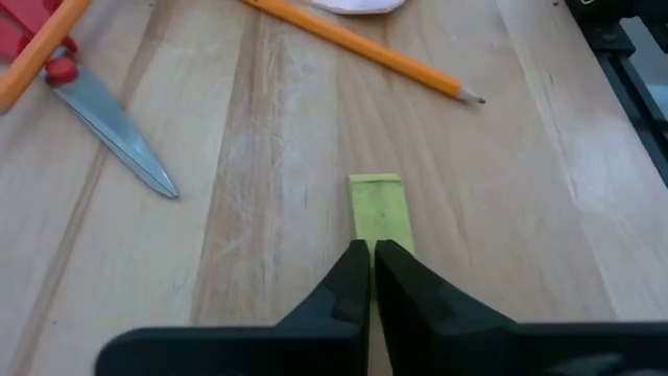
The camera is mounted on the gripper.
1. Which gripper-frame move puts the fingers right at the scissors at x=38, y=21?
left 136 mm; up 74 mm; forward 60 mm
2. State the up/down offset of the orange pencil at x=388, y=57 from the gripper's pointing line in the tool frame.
up 60 mm
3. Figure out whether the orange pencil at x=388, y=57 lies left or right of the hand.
right
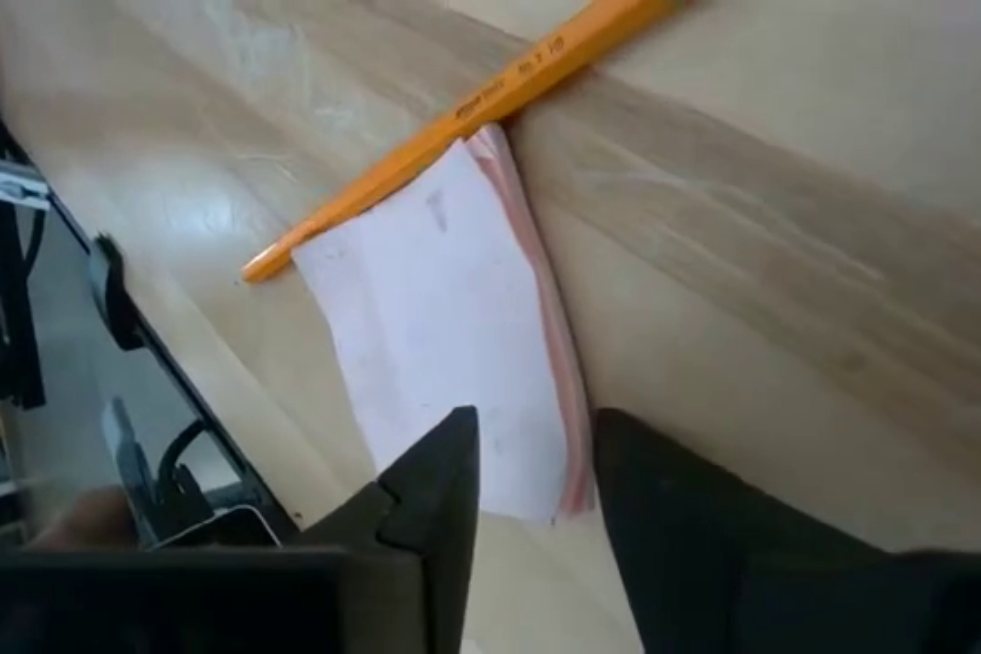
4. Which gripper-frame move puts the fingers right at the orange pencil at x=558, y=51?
right 2 mm; up 65 mm; forward 9 mm
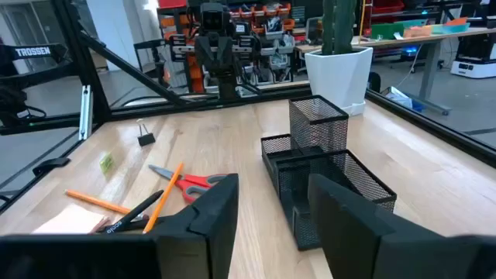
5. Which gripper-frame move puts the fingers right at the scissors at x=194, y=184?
left 93 mm; down 138 mm; forward 232 mm
